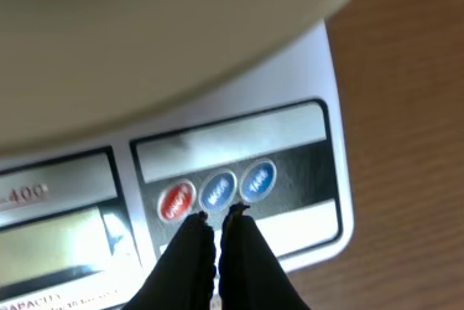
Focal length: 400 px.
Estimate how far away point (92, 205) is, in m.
0.128
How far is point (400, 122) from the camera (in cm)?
17.1
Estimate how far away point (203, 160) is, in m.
0.134
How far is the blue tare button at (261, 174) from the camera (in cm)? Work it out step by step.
Actual size ≈ 1.6 cm
Edge pixels: (248, 201), (269, 159)
Size in the image = sqrt((269 - 248)^2 + (201 - 159)^2) = 47 px
Distance from the camera = focal length * actual size / size in the image = 400 * 1.6 / 47 = 13.6 cm
